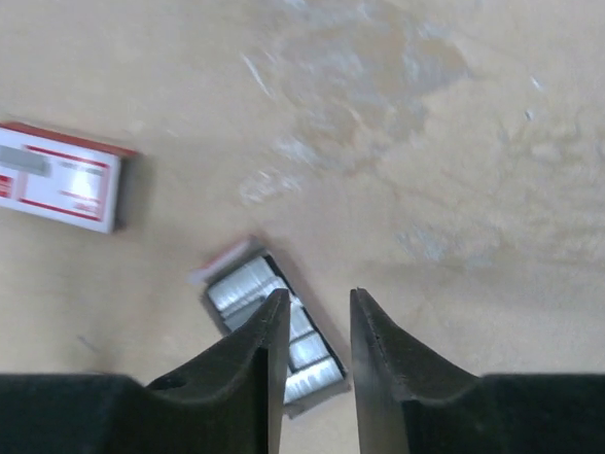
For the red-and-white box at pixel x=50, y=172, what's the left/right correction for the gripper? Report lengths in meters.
0.125 meters to the left
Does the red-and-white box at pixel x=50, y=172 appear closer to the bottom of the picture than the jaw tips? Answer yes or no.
no
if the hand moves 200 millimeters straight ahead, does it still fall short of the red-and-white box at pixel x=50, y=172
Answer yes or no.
no
